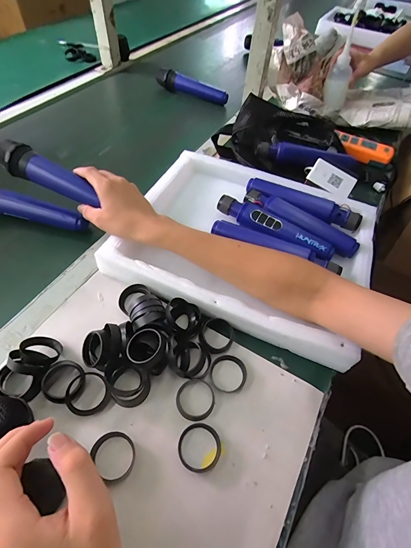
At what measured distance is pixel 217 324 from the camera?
1.263ft

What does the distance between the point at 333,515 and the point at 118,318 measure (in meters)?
0.368

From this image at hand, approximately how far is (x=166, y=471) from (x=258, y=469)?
9.3 cm

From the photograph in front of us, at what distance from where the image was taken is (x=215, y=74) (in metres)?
1.041

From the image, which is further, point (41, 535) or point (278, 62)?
point (278, 62)

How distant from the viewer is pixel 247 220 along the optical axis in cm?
44.7

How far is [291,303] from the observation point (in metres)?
0.356

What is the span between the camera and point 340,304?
328 mm

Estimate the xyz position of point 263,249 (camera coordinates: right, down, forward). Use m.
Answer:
(0.074, -0.031, 0.374)

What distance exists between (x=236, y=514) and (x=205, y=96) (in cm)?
87.3

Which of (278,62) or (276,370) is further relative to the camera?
(278,62)

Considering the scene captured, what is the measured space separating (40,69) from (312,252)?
934 millimetres

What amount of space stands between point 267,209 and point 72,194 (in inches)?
11.65

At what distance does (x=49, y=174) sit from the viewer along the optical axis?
1.386 feet

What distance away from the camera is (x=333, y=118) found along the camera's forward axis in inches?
27.64

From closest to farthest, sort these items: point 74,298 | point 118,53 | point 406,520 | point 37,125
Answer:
point 406,520 → point 74,298 → point 37,125 → point 118,53

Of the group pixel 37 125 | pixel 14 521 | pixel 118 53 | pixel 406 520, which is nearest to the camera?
pixel 14 521

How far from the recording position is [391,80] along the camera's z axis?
39.84 inches

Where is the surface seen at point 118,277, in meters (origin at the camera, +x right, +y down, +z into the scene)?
(-0.121, 0.005, 0.407)

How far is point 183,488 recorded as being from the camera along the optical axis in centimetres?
28.3

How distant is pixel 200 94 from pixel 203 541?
893 mm

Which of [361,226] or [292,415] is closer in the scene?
[292,415]

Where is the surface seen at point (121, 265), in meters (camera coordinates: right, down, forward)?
(-0.111, -0.012, 0.384)
